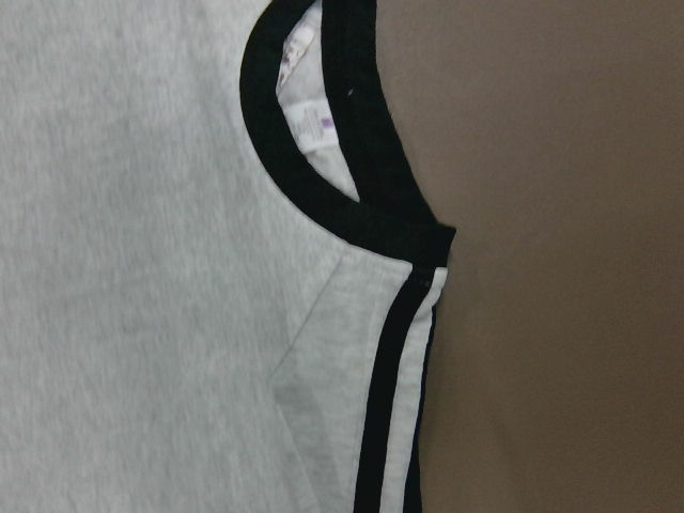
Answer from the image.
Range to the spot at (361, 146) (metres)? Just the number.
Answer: 0.243
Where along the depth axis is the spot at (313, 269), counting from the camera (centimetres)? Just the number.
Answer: 23.2
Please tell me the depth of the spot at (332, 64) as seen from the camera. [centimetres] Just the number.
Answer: 25.2
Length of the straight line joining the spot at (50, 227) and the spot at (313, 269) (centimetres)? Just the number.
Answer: 13.1
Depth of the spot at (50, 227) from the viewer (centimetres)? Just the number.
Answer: 24.1
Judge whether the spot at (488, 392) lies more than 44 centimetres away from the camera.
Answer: no
